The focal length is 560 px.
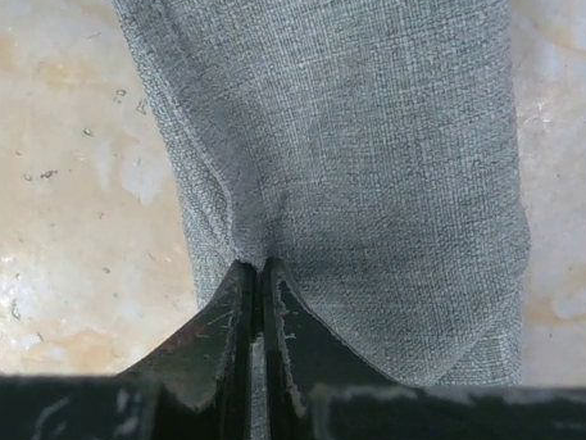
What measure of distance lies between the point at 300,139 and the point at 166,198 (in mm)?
45

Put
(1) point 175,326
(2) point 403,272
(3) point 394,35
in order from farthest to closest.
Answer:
(1) point 175,326, (2) point 403,272, (3) point 394,35

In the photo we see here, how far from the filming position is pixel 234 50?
13.2 cm

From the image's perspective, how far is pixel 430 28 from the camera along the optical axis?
0.12 meters

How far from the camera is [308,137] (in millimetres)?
137

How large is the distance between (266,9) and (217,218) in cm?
5.4

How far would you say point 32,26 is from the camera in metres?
0.14

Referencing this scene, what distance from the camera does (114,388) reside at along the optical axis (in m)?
0.03

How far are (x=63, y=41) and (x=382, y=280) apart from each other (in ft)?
0.35

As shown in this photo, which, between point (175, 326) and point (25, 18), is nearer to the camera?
point (25, 18)

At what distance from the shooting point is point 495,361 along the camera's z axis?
0.15 meters

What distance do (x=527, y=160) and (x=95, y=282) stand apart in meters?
0.13

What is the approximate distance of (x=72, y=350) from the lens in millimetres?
185

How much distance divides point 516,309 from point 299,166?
0.215 ft

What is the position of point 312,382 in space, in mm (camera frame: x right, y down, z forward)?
(2, 21, 74)

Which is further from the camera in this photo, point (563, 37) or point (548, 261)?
point (548, 261)

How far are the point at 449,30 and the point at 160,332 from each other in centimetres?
12.1

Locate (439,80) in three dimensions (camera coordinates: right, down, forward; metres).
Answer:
(0.032, -0.031, 0.122)

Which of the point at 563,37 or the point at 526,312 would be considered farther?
the point at 526,312

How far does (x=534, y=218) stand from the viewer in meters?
0.14

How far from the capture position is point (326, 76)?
0.13m

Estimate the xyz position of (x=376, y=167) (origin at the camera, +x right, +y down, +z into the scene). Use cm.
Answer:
(2.0, -1.3, 13.3)

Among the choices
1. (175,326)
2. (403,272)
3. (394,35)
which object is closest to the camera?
(394,35)
